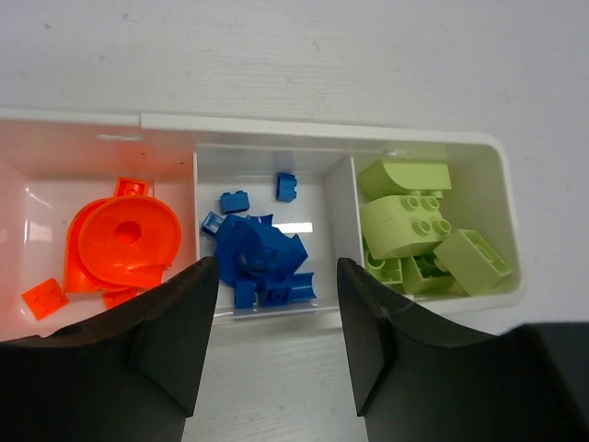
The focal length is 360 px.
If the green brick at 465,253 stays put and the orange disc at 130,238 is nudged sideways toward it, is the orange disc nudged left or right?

Right.

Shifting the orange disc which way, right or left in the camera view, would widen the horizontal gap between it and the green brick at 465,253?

Left.

